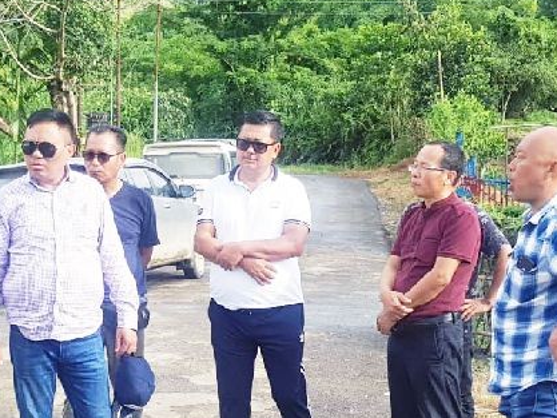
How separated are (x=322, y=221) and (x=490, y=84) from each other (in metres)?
17.2

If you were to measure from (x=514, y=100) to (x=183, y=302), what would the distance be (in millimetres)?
29234

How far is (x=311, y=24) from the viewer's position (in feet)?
166

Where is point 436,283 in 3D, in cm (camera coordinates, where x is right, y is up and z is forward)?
(70, -34, 464)

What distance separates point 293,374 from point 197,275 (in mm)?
9672

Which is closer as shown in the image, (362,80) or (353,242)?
(353,242)

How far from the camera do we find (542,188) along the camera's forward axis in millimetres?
3889

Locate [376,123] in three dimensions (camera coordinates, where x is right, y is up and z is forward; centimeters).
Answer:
(405, 355, 4370)

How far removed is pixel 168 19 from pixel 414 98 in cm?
1546

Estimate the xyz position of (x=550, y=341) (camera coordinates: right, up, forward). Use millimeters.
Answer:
(966, -472, 3700)

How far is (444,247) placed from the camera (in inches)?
185

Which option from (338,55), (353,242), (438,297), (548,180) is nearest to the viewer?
(548,180)

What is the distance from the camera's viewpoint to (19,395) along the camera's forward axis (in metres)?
4.32

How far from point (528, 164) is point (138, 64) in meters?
43.4

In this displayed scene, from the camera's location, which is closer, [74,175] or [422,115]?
[74,175]

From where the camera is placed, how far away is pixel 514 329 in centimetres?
390

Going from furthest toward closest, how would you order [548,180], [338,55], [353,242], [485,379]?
1. [338,55]
2. [353,242]
3. [485,379]
4. [548,180]

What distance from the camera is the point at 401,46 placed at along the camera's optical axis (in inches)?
1659

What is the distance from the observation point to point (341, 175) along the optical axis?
39.5m

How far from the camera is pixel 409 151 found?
39833 millimetres

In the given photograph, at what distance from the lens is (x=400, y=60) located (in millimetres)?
41638

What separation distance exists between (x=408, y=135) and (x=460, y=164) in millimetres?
35839

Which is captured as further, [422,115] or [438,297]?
[422,115]
